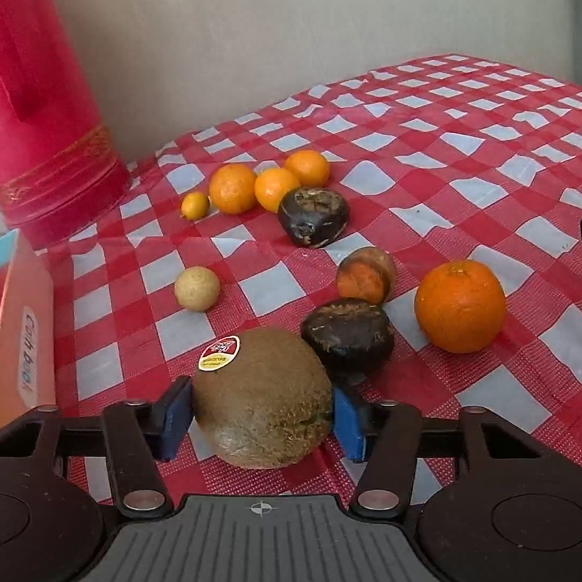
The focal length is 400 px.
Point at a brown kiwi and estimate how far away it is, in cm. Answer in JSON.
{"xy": [262, 410], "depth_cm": 12.9}
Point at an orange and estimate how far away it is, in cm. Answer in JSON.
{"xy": [462, 297], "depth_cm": 14.5}
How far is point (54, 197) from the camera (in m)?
0.325
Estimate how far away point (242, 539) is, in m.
0.052
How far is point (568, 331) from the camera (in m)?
0.147
